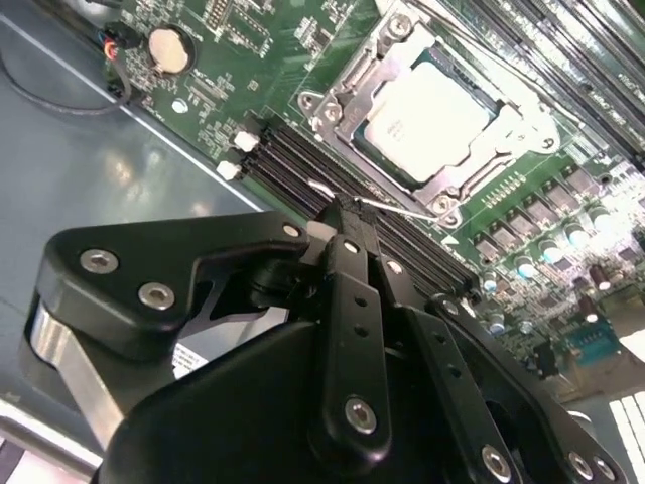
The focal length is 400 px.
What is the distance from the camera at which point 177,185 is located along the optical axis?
0.684 feet

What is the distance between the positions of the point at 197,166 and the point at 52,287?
0.522ft

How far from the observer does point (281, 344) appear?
0.257 ft

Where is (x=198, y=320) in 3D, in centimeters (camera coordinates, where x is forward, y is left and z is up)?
(9.3, 2.8, -1.9)

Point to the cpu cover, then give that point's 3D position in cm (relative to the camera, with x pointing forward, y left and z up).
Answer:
[353, 91], at (17.7, -1.4, 6.6)

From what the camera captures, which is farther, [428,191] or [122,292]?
[428,191]

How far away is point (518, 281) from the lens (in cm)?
21.8

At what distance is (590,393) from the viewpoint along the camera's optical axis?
211mm

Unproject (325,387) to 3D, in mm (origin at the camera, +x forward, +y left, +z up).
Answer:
(65, -1, -24)

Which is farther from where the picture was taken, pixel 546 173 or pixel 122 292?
pixel 546 173

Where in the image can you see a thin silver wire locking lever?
[381,205]

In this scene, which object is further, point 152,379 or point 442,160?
point 442,160

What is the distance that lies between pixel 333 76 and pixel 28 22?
0.532ft

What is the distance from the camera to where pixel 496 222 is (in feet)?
0.659

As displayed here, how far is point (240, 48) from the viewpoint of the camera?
18.4 cm

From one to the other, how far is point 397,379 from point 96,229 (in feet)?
0.222

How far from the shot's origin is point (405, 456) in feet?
0.219

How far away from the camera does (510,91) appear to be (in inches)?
6.46

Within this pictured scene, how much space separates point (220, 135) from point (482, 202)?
0.139 m
